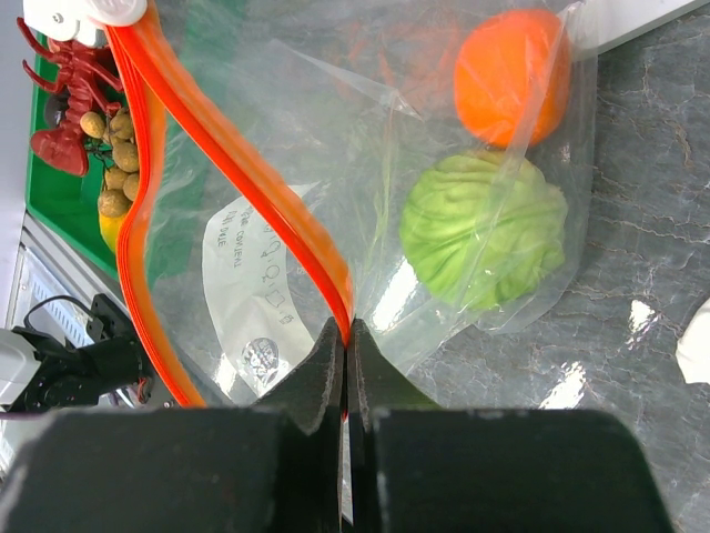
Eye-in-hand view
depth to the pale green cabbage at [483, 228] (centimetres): 23.5
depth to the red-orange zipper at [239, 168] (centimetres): 12.3
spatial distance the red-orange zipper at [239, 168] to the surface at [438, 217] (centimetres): 14.7
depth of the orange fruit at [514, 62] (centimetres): 22.3
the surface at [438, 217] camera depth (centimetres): 24.6
